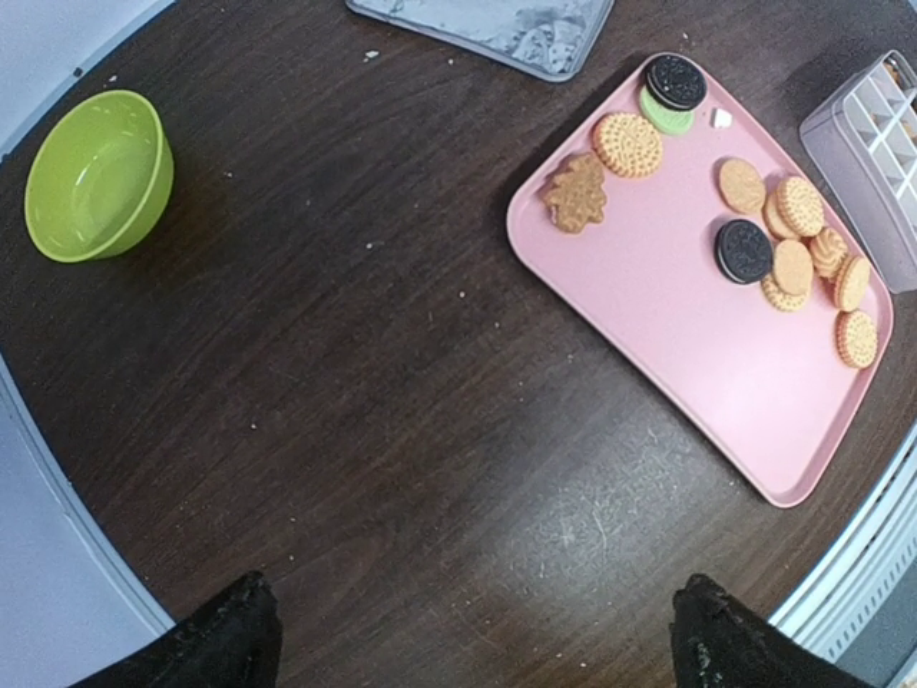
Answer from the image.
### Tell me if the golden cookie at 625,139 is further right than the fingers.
Yes.

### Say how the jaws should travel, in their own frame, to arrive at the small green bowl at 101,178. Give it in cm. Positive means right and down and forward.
[-26, -10, +21]

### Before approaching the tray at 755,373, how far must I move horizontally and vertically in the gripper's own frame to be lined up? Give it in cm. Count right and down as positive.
[+20, +5]

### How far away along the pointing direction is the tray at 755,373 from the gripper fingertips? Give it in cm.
21

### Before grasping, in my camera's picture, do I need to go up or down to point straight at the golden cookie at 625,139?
up

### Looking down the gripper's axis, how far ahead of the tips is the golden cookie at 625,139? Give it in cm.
26

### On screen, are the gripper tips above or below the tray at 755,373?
Below.

